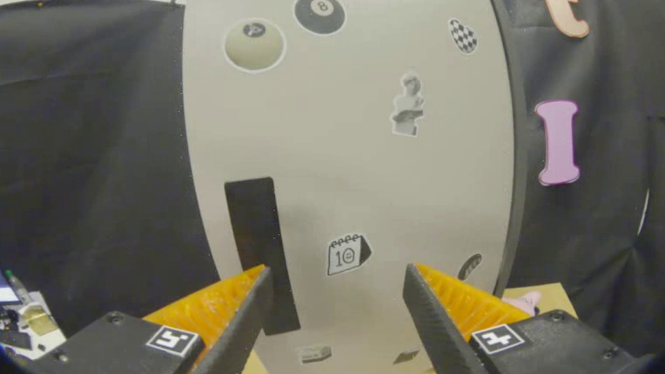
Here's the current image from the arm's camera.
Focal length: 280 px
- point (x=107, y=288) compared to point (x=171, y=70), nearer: point (x=107, y=288)
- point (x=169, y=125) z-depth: 102.1 cm
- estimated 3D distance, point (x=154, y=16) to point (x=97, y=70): 41.3 cm
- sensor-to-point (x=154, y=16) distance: 87.0 cm
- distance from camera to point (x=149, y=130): 94.9 cm
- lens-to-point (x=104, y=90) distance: 77.0 cm
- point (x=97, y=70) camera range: 72.9 cm
